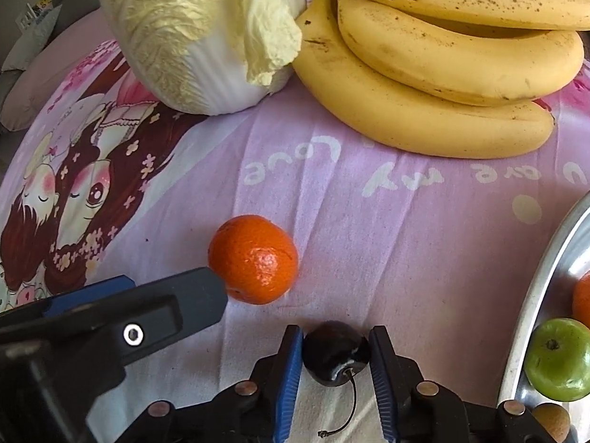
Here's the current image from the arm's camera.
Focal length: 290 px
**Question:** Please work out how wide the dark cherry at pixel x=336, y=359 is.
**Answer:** 2.6 cm

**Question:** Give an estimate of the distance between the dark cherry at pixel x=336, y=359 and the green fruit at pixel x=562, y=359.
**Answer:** 9.2 cm

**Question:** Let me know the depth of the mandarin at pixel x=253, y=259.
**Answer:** 10.8 cm

